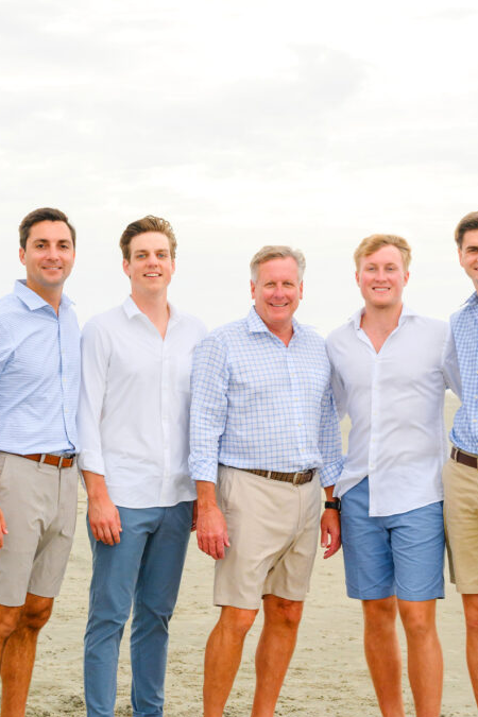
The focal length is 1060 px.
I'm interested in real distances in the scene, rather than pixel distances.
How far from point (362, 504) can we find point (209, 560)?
14.0 ft

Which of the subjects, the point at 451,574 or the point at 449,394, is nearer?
the point at 451,574

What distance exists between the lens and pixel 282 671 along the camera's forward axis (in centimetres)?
447

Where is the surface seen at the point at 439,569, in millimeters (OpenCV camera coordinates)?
(817, 863, 4309)

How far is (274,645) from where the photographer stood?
4466 mm

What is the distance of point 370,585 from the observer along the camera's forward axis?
4.37 metres

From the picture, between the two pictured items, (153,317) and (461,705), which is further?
(461,705)

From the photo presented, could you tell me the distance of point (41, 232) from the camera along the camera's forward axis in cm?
414

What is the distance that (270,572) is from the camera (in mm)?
4463

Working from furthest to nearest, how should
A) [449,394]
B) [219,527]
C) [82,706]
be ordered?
[449,394]
[82,706]
[219,527]

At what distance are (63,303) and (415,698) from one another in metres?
2.14

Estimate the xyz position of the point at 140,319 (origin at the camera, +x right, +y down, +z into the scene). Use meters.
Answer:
(-0.40, -0.16, 4.35)

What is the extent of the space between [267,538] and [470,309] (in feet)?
4.08

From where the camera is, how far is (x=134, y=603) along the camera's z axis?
15.1ft

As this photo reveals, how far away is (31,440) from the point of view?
4.00 m

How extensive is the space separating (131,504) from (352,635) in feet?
8.83

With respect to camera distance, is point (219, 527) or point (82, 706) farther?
point (82, 706)

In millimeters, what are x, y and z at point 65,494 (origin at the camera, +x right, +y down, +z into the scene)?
(-667, 523, 4111)

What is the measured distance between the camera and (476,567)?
13.8ft

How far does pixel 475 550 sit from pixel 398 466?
0.45 m

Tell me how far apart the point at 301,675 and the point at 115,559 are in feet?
5.97

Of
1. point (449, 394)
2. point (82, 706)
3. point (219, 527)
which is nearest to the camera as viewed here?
point (219, 527)

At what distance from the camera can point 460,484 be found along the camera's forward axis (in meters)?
4.19
